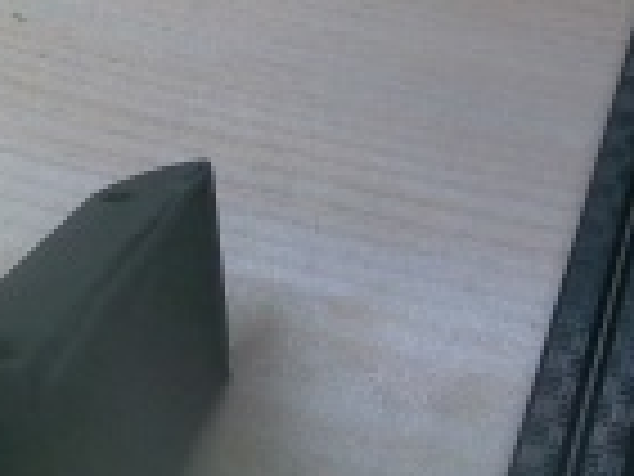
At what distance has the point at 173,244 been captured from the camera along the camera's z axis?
0.081 metres

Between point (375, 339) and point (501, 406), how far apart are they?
1.6 centimetres

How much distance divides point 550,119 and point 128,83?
0.054 metres

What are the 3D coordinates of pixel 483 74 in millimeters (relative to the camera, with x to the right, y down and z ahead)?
(21, -21, 121)

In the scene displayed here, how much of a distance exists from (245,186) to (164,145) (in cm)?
1.2

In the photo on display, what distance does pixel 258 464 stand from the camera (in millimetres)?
106

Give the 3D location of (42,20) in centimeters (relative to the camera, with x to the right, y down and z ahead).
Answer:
(-3.5, -2.9, 13.6)

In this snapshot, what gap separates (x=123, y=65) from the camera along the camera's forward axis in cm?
13.1

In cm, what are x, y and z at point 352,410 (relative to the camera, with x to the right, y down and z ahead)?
(0.4, 1.8, 10.6)

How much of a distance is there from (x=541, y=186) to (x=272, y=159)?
33 millimetres

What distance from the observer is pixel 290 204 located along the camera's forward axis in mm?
118

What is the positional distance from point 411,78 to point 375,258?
0.082 feet

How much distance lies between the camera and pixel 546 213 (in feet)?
0.367

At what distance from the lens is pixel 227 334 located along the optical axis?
11.0 centimetres

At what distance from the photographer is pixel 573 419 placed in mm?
100

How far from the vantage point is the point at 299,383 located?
4.27 inches

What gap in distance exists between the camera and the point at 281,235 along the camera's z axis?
0.382 feet

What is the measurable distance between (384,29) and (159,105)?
0.098 ft
